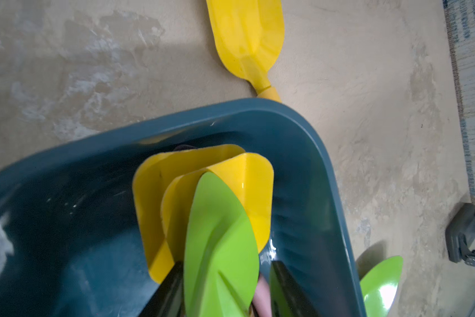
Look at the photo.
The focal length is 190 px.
up-down alignment to the yellow shovel near (247, 22), tool frame: 0.114 m up
gripper lateral delta to the yellow shovel near (247, 22): 0.014 m to the right
